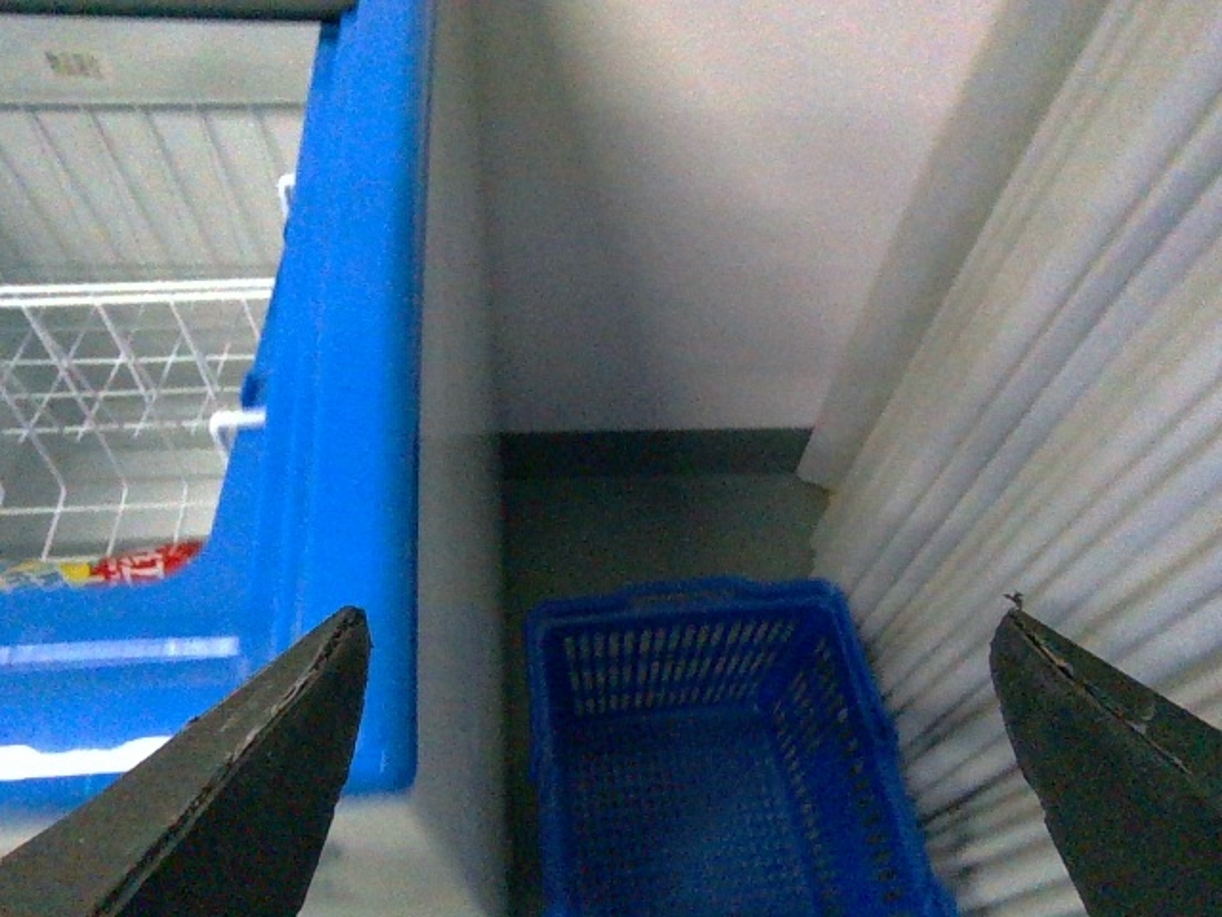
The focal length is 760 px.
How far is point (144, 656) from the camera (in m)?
0.180
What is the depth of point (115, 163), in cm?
52.4
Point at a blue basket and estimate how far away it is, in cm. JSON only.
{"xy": [715, 759], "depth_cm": 81.2}
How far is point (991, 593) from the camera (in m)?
0.589
